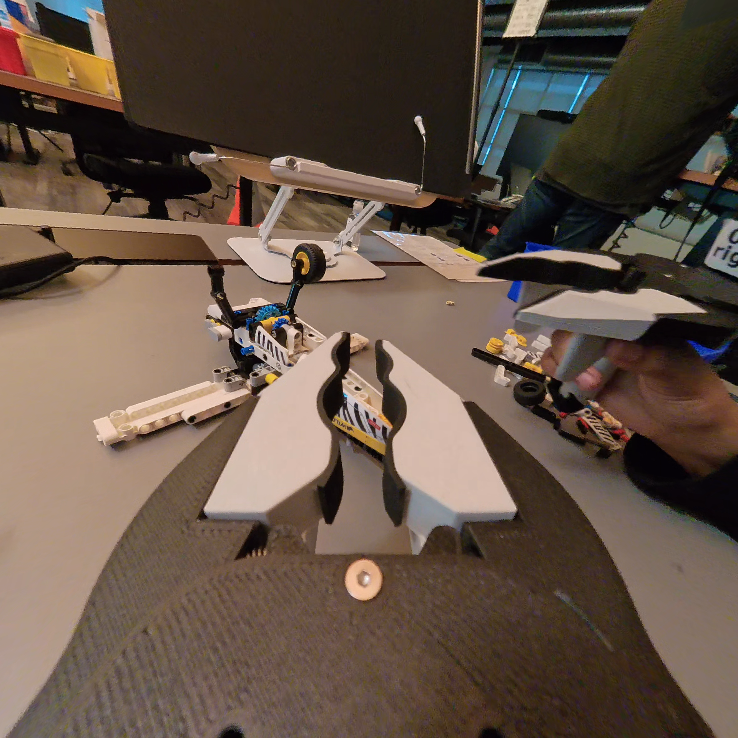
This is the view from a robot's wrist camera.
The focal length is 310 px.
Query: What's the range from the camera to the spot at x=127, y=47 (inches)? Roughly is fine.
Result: About 10 inches.
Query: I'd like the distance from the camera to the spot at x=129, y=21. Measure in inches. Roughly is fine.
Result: About 10 inches.
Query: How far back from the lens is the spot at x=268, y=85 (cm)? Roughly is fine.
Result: About 31 centimeters.
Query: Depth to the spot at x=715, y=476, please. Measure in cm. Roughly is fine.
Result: About 22 centimeters.
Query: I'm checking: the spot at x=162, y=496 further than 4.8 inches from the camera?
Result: No.
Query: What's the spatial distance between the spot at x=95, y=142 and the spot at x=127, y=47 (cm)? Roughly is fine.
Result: About 197 centimeters.
